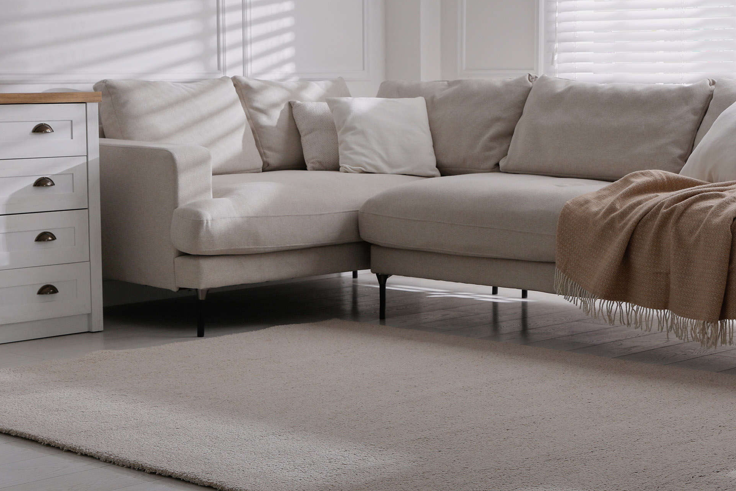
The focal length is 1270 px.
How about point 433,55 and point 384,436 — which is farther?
point 433,55

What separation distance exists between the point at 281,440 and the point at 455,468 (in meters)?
0.43

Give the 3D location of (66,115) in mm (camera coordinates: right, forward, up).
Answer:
(-985, 4116, 423)

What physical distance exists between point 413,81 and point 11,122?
2234 mm

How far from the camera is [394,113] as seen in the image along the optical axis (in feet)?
16.4

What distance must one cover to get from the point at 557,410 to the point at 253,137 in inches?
87.3

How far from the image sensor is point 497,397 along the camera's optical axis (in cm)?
320

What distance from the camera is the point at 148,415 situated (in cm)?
303

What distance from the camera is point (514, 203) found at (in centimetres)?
399

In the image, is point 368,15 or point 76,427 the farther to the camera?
point 368,15

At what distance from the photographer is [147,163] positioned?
4160mm

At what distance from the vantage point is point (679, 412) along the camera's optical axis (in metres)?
3.05

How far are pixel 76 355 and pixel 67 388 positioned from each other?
55 cm

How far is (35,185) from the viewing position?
13.3 ft

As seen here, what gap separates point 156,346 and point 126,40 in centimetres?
149

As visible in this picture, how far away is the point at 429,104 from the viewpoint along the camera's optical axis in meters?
5.13

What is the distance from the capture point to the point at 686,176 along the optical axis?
13.3 ft

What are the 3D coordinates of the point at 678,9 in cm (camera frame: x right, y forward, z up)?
(128, 523, 97)

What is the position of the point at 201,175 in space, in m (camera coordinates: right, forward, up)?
(-0.54, 4.11, 0.23)

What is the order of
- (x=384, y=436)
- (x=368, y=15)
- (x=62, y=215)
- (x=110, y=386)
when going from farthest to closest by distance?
(x=368, y=15) → (x=62, y=215) → (x=110, y=386) → (x=384, y=436)

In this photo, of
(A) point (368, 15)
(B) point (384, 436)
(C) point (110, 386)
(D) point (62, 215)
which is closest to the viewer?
(B) point (384, 436)

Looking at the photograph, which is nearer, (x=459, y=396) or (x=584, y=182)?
(x=459, y=396)

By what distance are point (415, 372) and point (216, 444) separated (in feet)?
2.86
